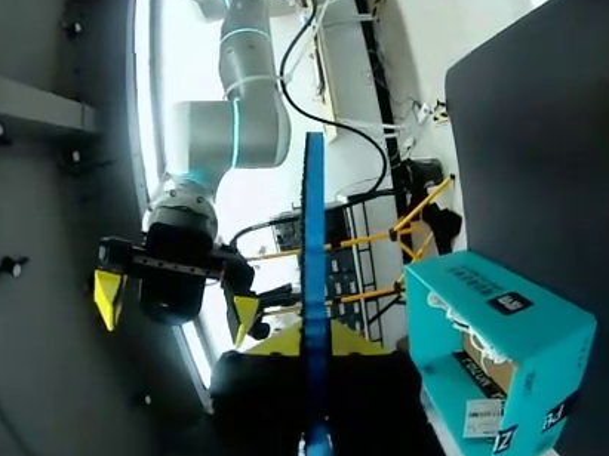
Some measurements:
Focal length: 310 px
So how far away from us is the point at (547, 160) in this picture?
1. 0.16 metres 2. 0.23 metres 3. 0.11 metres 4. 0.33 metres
4
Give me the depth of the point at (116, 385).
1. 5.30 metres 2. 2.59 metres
2
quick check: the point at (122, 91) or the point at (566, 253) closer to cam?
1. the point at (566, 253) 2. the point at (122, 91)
1
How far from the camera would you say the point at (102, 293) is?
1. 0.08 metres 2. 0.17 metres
2
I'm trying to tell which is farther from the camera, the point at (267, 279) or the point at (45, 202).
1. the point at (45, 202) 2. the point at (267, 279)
2
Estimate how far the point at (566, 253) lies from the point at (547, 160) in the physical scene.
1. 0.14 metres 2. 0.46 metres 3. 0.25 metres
1
